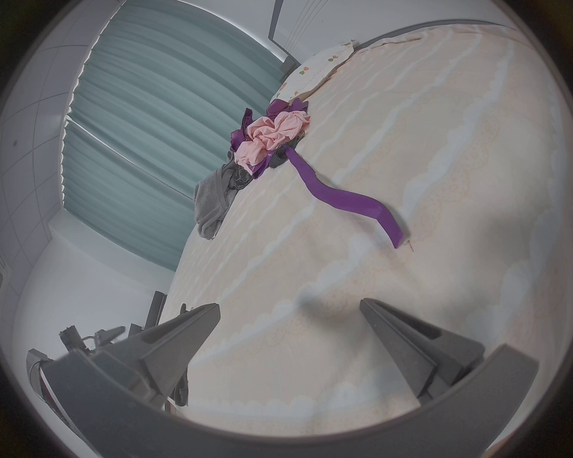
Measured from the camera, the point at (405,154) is 9 centimetres away.
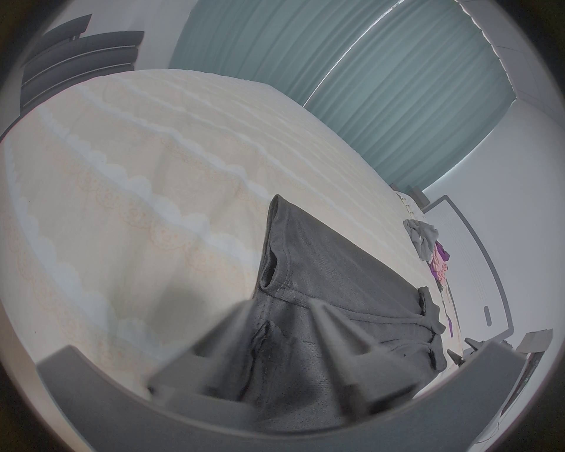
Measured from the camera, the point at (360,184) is 45 centimetres away.
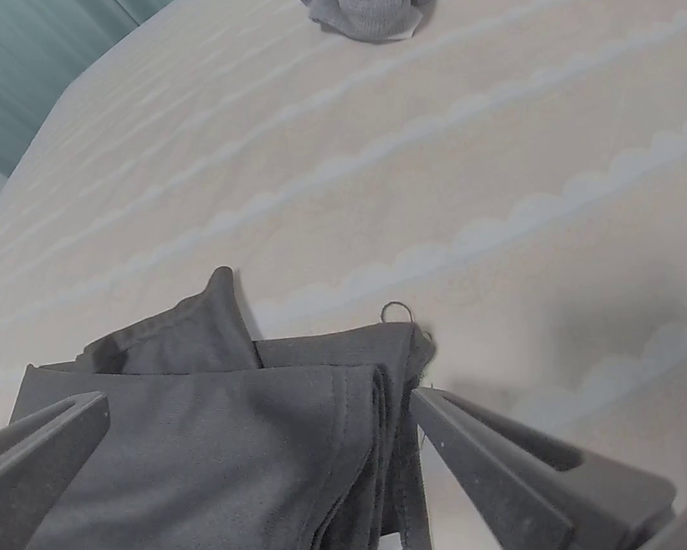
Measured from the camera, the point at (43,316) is 25 centimetres away.
